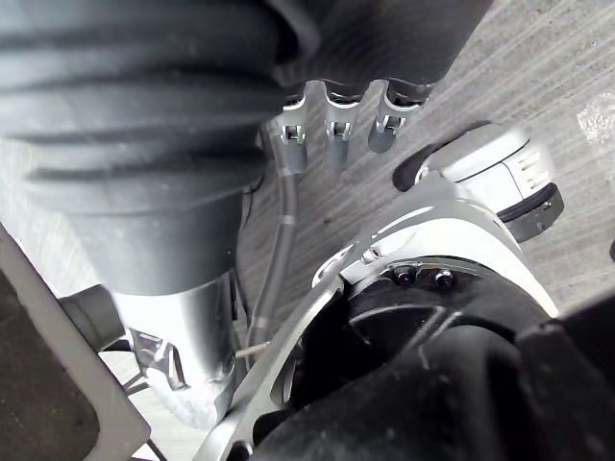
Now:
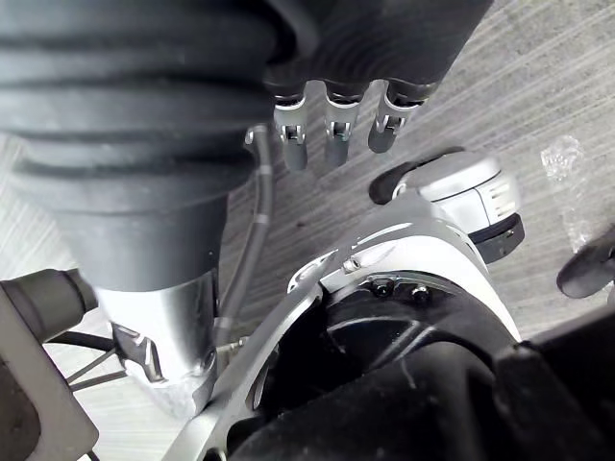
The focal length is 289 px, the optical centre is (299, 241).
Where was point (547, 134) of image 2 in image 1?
[581, 95]
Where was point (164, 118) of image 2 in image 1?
on the gripper
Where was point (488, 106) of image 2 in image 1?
[512, 73]
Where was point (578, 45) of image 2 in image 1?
out of view
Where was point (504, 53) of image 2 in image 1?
[523, 15]
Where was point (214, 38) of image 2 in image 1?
on the gripper
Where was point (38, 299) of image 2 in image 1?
[92, 313]
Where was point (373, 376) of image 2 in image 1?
on the gripper
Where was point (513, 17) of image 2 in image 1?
out of view
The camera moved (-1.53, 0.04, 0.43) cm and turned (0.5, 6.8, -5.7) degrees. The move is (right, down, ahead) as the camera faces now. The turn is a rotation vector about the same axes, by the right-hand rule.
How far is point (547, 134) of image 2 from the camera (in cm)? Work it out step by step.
In image 1: (581, 95)
Lens distortion: too large to triangulate
Depth ≈ 48.3 cm
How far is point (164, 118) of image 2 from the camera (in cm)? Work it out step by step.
In image 1: it moves with the camera, so can't triangulate
Depth ≈ 4.6 cm
